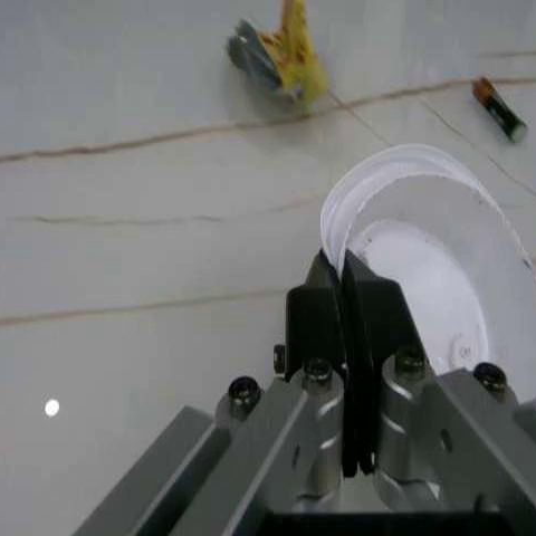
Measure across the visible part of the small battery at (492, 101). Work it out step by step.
Physical size ≈ 4.5 cm
Edge pixels: (475, 81), (521, 136)
Size in pixels = sqrt((521 - 475)^2 + (136 - 81)^2) = 72 px
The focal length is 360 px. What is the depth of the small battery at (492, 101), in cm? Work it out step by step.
Distance = focal length * physical size / size in pixels = 360 * 4.5 / 72 = 22.5 cm
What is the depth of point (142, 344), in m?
0.155
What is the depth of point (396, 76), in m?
0.259
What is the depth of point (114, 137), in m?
0.232
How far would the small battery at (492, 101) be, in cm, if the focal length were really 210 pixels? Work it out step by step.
Distance = focal length * physical size / size in pixels = 210 * 4.5 / 72 = 13.1 cm
